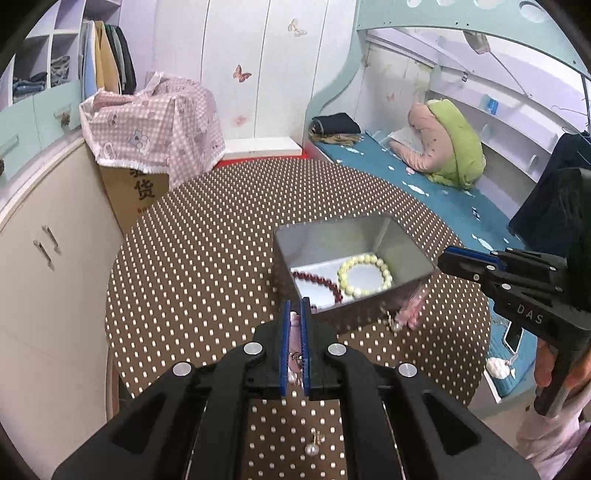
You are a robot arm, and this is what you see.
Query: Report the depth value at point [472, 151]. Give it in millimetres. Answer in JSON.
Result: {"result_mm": 1099}
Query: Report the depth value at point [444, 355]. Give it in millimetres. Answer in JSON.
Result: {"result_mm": 200}
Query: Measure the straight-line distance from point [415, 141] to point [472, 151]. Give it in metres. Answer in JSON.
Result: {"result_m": 0.430}
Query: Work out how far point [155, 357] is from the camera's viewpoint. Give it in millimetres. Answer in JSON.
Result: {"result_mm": 173}
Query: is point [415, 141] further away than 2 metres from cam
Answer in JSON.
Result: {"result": false}
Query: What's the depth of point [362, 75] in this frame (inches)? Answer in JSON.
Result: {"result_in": 54.2}
